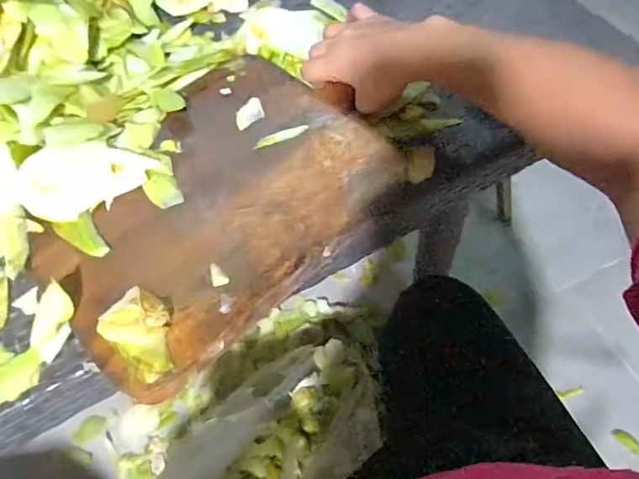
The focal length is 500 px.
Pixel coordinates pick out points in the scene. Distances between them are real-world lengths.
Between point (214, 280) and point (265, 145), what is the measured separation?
134 mm

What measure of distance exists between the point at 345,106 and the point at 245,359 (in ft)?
2.38

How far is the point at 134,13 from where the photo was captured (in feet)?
1.89

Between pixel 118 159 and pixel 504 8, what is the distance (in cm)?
43.5

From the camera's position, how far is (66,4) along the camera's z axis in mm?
505

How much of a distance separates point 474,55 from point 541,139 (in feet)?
0.26

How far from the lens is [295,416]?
741mm

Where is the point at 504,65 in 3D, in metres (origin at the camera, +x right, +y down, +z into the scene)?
(0.129, -0.122, 0.350)

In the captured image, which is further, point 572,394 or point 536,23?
point 572,394

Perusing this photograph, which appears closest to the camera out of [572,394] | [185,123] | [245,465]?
[185,123]

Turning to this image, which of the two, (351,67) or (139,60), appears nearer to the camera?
(351,67)

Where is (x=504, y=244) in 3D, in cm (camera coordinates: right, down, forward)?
(42.7, 1.1, 114.8)

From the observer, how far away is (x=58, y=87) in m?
0.48

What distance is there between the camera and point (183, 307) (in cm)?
36.1

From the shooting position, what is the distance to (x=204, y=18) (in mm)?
584

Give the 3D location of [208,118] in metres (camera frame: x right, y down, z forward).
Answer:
(-0.103, -0.112, 0.460)

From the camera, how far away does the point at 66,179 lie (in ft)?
1.36

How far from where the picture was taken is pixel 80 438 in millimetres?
1082

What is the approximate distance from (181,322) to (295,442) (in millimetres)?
440

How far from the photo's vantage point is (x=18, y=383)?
0.36 metres

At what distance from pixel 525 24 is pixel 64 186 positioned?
49.2 centimetres

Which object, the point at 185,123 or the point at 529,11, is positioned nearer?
the point at 185,123

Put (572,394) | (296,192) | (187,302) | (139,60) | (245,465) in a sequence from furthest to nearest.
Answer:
(572,394) → (245,465) → (139,60) → (296,192) → (187,302)
